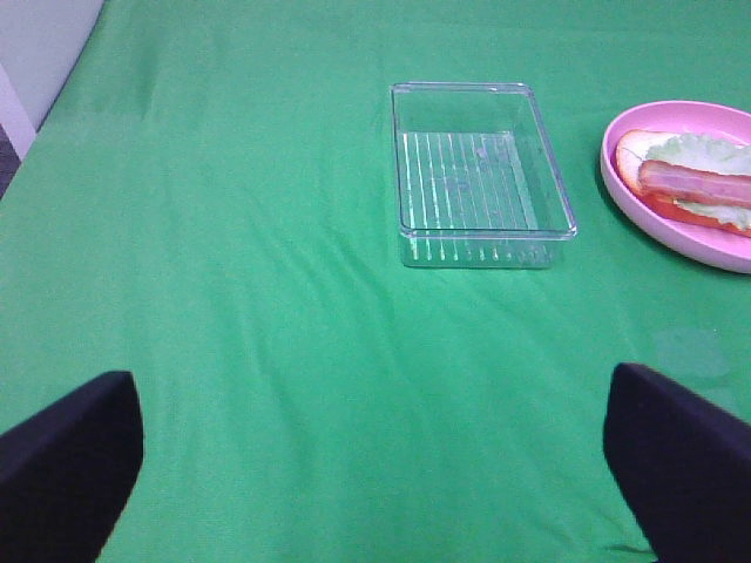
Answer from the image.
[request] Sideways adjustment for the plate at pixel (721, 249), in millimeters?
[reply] 275 mm to the right
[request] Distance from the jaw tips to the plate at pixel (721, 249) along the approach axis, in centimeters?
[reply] 32.1 cm
